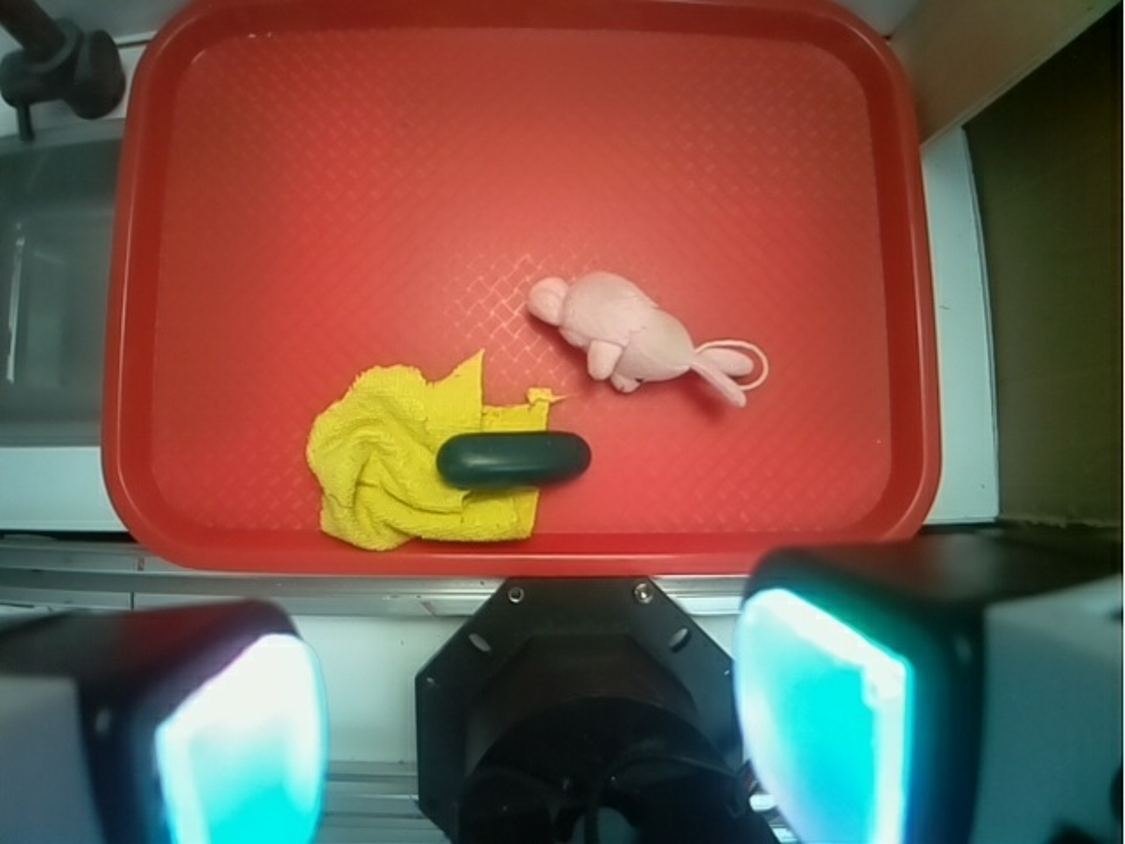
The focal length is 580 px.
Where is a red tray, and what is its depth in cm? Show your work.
Pixel: (529, 554)
Edges: (111, 288), (930, 288)
Size in the image = 930 - 111 = 819 px
True size ≈ 41.1 cm
Depth = focal length × true size / size in the image = 580 × 41.1 / 819 = 29.1 cm
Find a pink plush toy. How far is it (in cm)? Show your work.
Pixel: (635, 333)
Edges: (535, 284), (740, 407)
Size in the image = √((740 - 535)² + (407 - 284)²) = 239 px
True size ≈ 11.0 cm
Depth = focal length × true size / size in the image = 580 × 11.0 / 239 = 26.7 cm
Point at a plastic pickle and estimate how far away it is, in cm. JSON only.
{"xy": [512, 459], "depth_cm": 25.1}
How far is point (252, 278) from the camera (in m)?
0.29
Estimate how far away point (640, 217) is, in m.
0.29
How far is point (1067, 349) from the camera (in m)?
0.26
